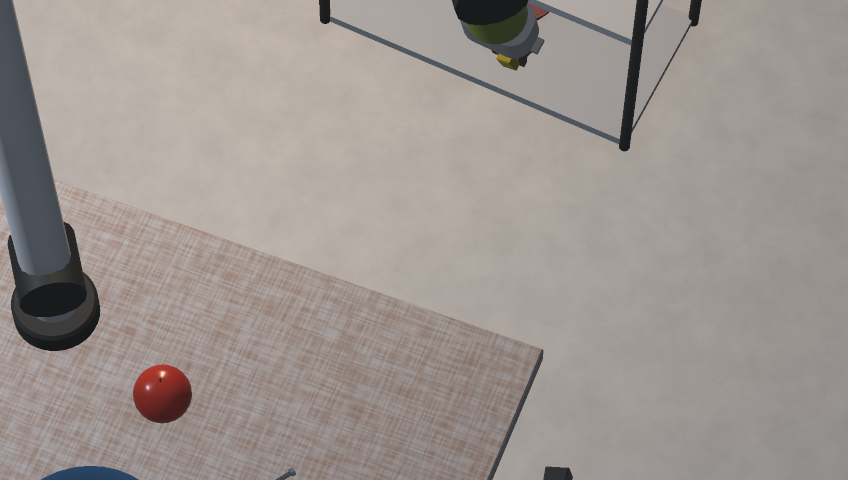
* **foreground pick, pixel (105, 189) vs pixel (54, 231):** pixel (54, 231)
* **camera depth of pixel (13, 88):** 2.98 m
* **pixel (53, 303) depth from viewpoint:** 3.35 m
